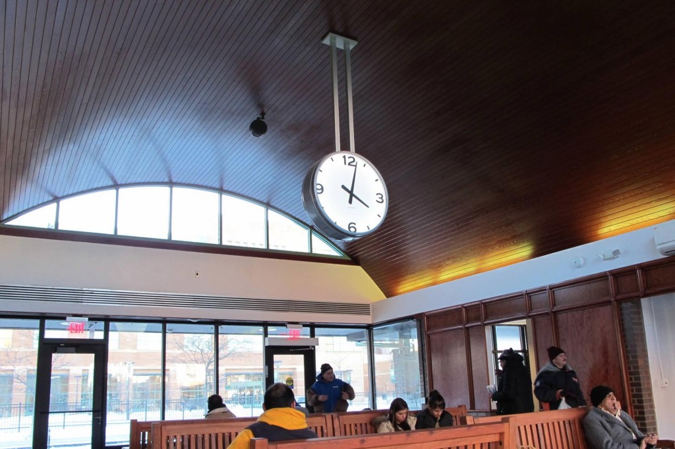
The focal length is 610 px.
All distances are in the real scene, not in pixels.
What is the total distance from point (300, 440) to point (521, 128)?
5.32m

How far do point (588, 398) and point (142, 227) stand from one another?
24.1 feet

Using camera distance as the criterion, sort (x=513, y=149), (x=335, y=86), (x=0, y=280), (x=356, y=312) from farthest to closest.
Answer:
(x=356, y=312), (x=0, y=280), (x=513, y=149), (x=335, y=86)

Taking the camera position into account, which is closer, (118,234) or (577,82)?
(577,82)

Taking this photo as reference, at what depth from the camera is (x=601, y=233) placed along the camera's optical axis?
759cm

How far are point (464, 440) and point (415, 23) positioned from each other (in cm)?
408

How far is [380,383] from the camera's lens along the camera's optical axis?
11617mm

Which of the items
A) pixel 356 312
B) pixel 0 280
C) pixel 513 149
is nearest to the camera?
pixel 513 149

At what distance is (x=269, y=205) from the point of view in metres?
11.4

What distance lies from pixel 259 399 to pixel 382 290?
3.09m

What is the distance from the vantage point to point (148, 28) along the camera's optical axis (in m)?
5.29

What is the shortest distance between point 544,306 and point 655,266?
175 centimetres

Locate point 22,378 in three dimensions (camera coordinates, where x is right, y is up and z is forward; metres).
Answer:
(-4.72, -2.30, 9.12)

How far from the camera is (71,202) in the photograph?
390 inches

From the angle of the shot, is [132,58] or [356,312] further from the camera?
[356,312]

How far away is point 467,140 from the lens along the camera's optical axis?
733cm

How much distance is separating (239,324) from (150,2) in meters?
6.94

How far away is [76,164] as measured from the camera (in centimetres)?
844

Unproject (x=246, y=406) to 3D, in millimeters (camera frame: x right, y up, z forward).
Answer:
(-1580, -3149, 10516)

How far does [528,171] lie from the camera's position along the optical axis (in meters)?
7.36

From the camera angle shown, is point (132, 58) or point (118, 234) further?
point (118, 234)

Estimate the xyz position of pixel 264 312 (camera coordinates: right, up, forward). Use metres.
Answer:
(-1.29, -1.56, 10.72)

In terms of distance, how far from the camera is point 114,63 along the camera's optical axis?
225 inches
